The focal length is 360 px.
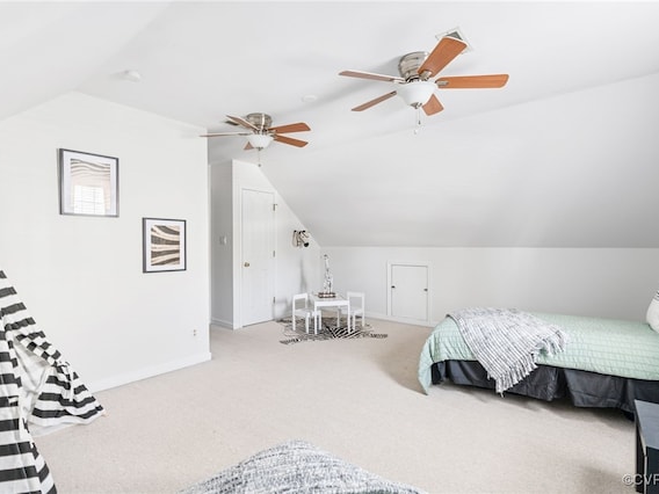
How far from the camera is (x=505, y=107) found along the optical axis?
3.15 m

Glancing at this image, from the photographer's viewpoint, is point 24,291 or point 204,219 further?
point 204,219

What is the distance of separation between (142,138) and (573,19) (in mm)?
3351

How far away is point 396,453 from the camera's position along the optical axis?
7.05ft

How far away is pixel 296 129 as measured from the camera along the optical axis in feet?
9.87

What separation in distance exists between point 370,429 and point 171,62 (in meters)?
2.80

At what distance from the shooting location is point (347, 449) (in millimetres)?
2198

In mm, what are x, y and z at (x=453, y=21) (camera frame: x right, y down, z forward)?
(669, -1226, 1973)

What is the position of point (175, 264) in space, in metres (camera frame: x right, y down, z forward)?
(-1.55, 0.18, 3.61)

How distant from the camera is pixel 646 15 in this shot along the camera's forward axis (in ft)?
6.30

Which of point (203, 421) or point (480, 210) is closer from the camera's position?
point (203, 421)

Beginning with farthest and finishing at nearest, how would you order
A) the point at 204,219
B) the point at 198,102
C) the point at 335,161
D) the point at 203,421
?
the point at 335,161 → the point at 204,219 → the point at 198,102 → the point at 203,421

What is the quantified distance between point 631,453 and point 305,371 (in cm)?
243

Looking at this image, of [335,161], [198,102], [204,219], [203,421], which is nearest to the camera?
[203,421]

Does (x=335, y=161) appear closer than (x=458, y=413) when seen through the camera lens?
No

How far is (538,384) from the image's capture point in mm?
2717

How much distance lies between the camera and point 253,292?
5.45 m

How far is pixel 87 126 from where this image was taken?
2.97 m

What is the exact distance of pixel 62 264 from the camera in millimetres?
2843

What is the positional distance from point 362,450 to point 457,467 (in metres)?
0.54

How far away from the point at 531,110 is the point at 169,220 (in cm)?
344

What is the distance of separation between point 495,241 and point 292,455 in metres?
4.35

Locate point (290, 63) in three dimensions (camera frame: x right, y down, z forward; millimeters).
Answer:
(-262, -1231, 2413)
